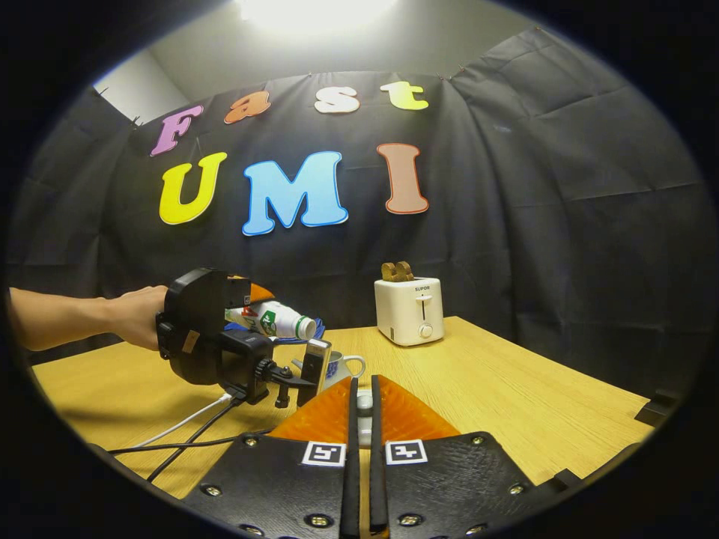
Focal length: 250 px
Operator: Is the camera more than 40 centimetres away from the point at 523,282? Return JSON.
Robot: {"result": true}
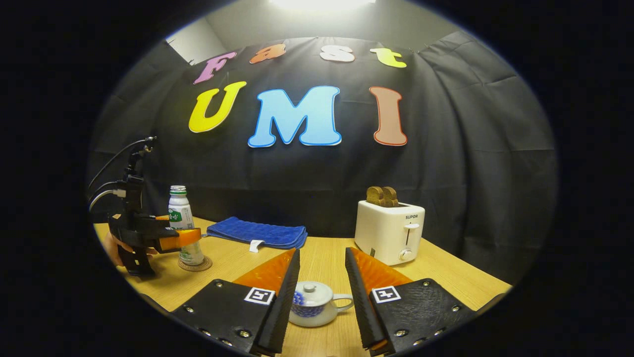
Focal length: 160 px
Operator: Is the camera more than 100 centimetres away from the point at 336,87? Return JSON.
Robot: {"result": false}
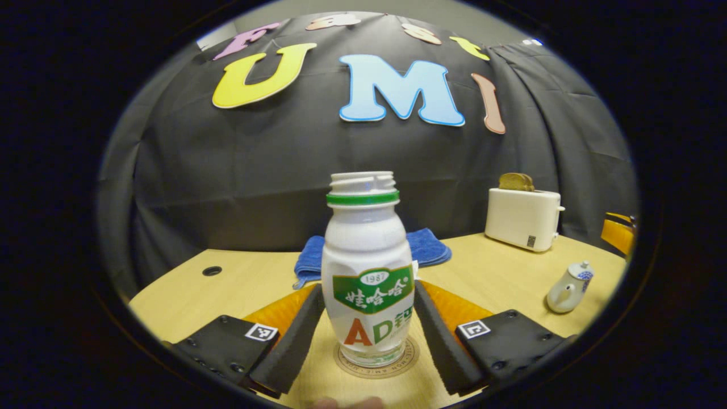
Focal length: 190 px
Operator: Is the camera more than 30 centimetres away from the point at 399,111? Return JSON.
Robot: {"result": true}
